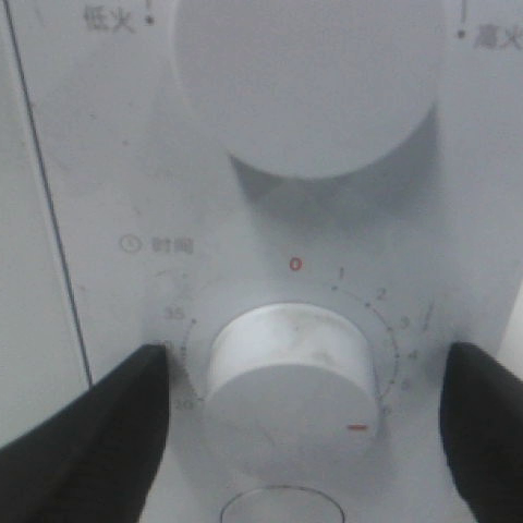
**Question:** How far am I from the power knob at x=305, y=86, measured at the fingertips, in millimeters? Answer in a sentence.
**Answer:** The distance from the fingertips to the power knob at x=305, y=86 is 68 millimeters.

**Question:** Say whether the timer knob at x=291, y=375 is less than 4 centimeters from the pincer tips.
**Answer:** Yes.

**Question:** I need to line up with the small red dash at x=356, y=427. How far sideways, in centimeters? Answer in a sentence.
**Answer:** To be in line with the small red dash at x=356, y=427, the fingertips should slide 1.0 centimeters right.

